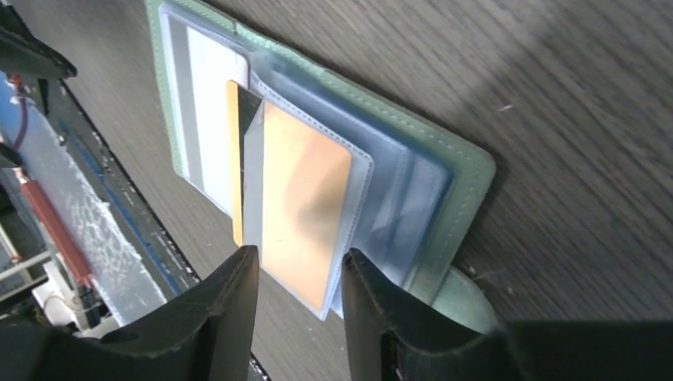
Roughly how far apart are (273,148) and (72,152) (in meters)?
0.371

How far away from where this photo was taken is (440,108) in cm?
11.5

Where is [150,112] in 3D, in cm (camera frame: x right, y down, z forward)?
(-11.0, -4.6, 25.1)

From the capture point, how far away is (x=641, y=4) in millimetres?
79

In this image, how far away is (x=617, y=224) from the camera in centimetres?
9.7

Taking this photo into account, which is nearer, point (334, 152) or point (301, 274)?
point (334, 152)

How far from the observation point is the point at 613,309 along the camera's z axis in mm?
106

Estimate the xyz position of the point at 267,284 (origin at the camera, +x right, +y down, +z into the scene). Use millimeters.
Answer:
(-39, 53, 239)

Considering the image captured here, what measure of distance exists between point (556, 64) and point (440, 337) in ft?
0.198

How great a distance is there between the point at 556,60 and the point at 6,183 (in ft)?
14.727

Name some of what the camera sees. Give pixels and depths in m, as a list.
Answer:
- gold card (302, 198): 0.151 m
- white card (212, 118): 0.178 m

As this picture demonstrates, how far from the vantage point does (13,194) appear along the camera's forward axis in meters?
3.514

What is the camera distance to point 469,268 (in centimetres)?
13.2

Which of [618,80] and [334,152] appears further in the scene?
[334,152]

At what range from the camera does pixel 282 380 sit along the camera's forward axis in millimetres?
293

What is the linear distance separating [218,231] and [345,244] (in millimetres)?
131

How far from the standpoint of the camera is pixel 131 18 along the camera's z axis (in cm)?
21.7
